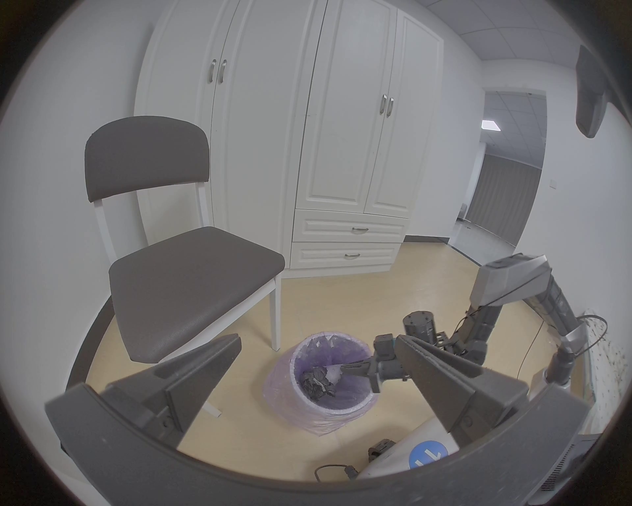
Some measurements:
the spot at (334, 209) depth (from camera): 0.888 m
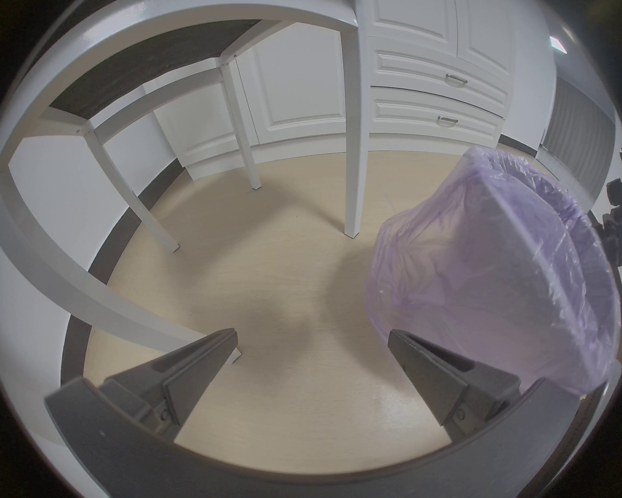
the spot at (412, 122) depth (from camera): 0.509 m
